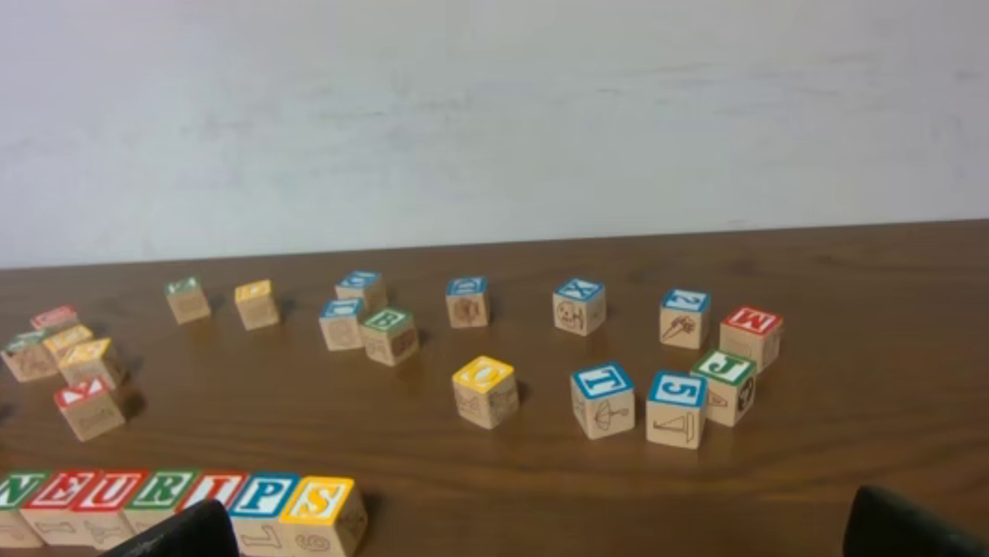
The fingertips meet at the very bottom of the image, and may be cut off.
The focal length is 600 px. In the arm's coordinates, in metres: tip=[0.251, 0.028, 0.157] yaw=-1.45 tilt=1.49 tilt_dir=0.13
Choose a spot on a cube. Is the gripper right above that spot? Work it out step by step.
Cube: pixel (676, 398)
Spot straight below the gripper: below the picture
Error right in the picture ≈ 0.067 m
Error up in the picture ≈ 0.211 m
Picture right, in the arm's axes = (cos(yaw), sin(yaw)) = (cos(-1.45), sin(-1.45)) = (0.121, -0.993)
Picture up, in the arm's axes = (-sin(yaw), cos(yaw)) = (0.993, 0.121)
Move = error right · picture right + error up · picture up = 0.067 · (0.121, -0.993) + 0.211 · (0.993, 0.121) = (0.218, -0.041) m
Target = tip + move = (0.251, 0.028) + (0.218, -0.041) = (0.469, -0.013) m
Length of the move = √(0.218² + (-0.041)²) = 0.222 m
Lined up (within 0.02 m)? 0.222 ≥ 0.02, so no
